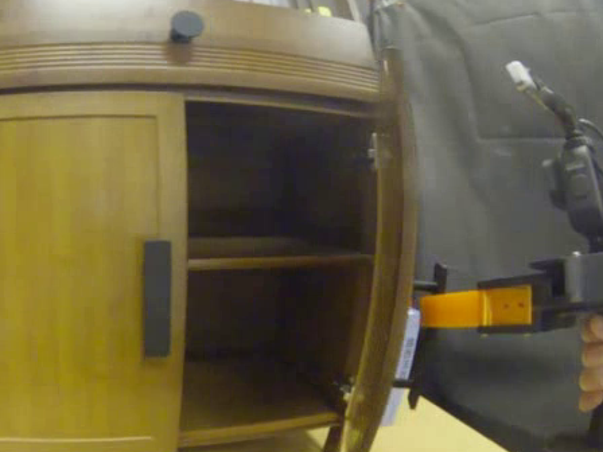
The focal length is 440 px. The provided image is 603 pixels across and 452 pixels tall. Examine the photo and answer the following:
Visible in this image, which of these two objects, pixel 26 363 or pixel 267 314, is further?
pixel 267 314

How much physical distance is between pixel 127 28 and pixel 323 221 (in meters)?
0.442

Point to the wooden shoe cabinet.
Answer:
(162, 50)

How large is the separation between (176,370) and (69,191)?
248 millimetres

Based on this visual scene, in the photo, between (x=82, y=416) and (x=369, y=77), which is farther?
(x=369, y=77)

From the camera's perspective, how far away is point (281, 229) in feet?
2.776

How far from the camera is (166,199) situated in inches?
16.12

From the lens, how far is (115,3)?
0.380 m

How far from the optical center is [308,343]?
0.727 metres

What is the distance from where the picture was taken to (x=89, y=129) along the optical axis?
1.203ft

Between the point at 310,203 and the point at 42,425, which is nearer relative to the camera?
the point at 42,425

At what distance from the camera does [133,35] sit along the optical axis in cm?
38.8

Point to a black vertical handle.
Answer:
(155, 299)

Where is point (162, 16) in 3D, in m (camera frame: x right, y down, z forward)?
(-0.119, -0.260, 0.406)

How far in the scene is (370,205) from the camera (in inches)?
23.73

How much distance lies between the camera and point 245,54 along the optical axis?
45.5 centimetres

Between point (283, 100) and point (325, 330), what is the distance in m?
0.403

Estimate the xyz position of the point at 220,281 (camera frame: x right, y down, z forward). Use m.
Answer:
(-0.151, 0.118, 0.789)

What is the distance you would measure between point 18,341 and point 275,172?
24.01 inches
